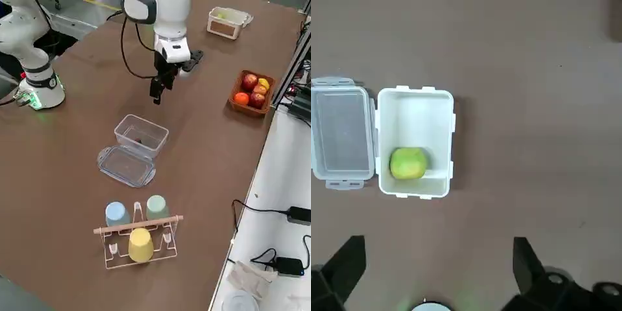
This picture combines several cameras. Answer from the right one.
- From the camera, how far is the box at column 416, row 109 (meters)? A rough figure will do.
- 0.59 m
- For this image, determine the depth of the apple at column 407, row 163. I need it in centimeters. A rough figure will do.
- 53 cm
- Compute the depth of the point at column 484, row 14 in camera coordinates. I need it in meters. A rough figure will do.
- 0.55 m
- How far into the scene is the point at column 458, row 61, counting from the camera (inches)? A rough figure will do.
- 23 in
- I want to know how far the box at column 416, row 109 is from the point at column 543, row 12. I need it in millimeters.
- 352 mm
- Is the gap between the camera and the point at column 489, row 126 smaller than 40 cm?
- no
